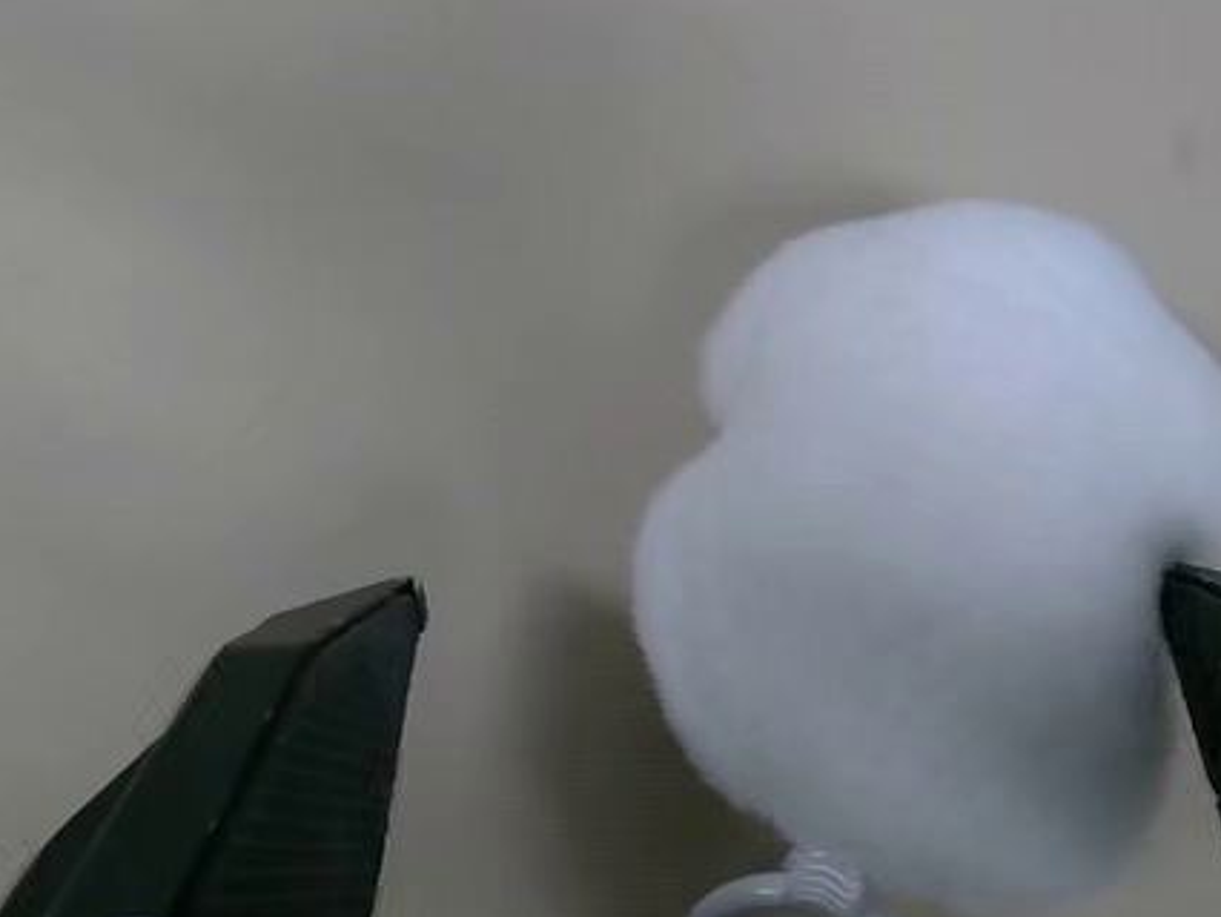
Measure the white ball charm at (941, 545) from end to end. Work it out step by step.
True span ≈ 6.1 cm
Endpoints: (819, 845), (1073, 222)
Apparent span = √((1073 - 819)² + (845 - 222)²) = 673 px
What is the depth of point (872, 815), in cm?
9.1
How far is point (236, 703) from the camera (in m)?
0.071
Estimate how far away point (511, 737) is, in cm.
11.3
